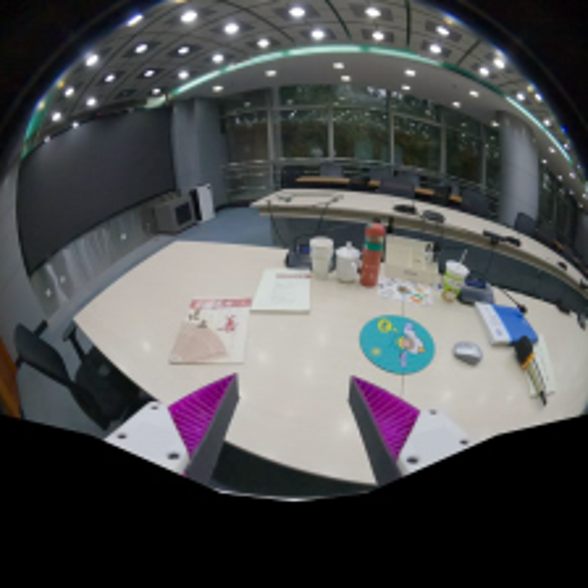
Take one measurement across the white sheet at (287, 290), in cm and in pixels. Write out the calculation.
True size ~ 17.4 cm
Edge pixels: (259, 288), (309, 292)
Size in the image = sqrt((309 - 259)**2 + (292 - 288)**2) = 50 px
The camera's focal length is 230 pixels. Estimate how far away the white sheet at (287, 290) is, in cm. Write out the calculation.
Depth = focal length * true size / size in the image = 230 * 17.4 / 50 = 80.0 cm
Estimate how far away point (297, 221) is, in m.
2.909
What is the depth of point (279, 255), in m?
1.038
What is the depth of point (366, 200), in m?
2.018
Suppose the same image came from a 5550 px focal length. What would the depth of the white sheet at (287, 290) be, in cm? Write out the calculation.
Depth = focal length * true size / size in the image = 5550 * 17.4 / 50 = 1931.4 cm
